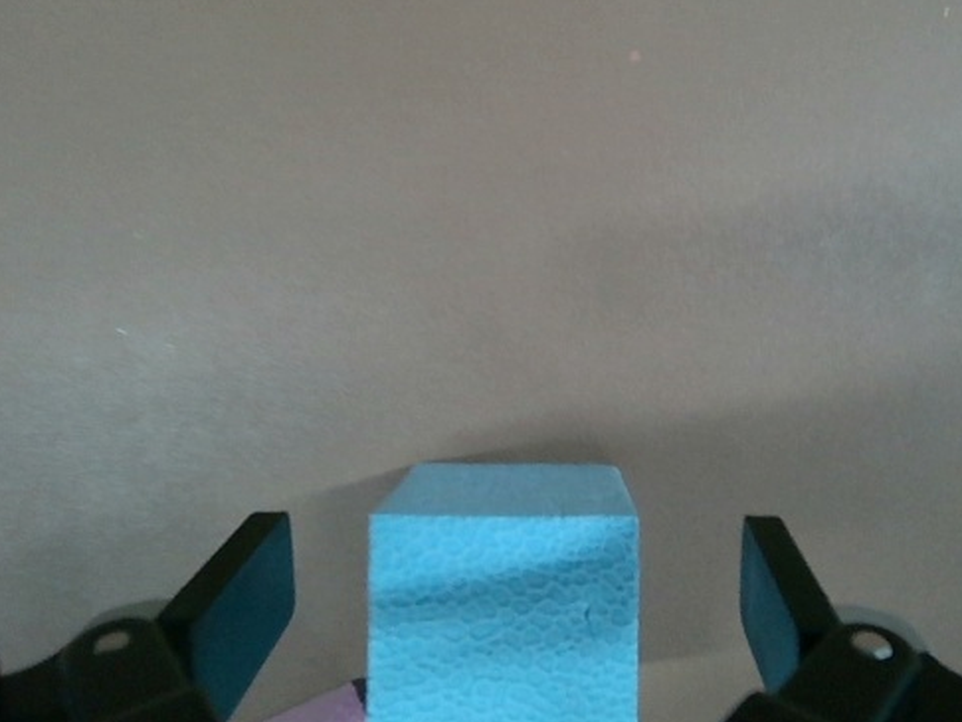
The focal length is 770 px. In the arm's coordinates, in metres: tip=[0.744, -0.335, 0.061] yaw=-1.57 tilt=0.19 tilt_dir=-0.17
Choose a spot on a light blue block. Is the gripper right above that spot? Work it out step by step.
Light blue block: pixel (501, 594)
Spot straight below the gripper: (516, 556)
Gap right in the picture ≈ -0.003 m
Gap up in the picture ≈ -0.008 m
Picture right, in the arm's axes = (cos(yaw), sin(yaw)) = (cos(-1.57), sin(-1.57)) = (0.001, -1.000)
Picture up, in the arm's axes = (-sin(yaw), cos(yaw)) = (1.000, 0.001)
Move = gap right · picture right + gap up · picture up = -0.003 · (0.001, -1.000) + (-0.008) · (1.000, 0.001) = (-0.008, 0.003) m
Goal = tip + move = (0.744, -0.335) + (-0.008, 0.003) = (0.736, -0.332) m
Distance to move = √((-0.008)² + 0.003²) = 0.009 m
Lined up (within 0.02 m)? 0.009 < 0.02, so yes
